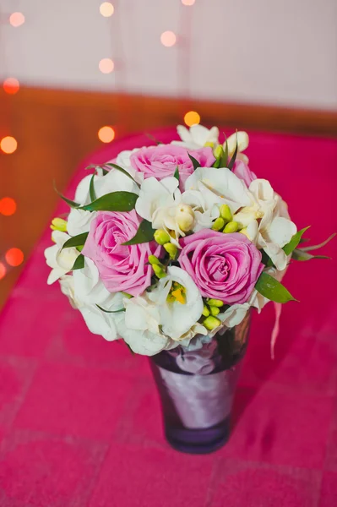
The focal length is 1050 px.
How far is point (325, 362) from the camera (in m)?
0.950
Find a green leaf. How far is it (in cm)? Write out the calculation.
Position in the image: (113, 202)
Opposite edges: (78, 208), (137, 198)
Size in pixels = sqrt((137 - 78)**2 + (208 - 198)**2) = 60 px
Actual size ~ 4.1 cm
Depth = focal length * actual size / size in pixels = 1050 * 4.1 / 60 = 71.8 cm
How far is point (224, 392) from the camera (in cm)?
84.5
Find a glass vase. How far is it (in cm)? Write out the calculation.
Position in the image: (199, 390)
Opposite edges: (179, 449), (248, 313)
Size in pixels = sqrt((248 - 179)**2 + (449 - 313)**2) = 153 px
Actual size ~ 12.2 cm
Depth = focal length * actual size / size in pixels = 1050 * 12.2 / 153 = 83.7 cm
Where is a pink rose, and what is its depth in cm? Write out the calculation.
Position in the image: (118, 254)
Opposite edges: (101, 211), (138, 295)
Size in pixels = sqrt((138 - 101)**2 + (295 - 211)**2) = 92 px
Actual size ~ 6.3 cm
Depth = focal length * actual size / size in pixels = 1050 * 6.3 / 92 = 71.9 cm
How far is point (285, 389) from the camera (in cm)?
93.0
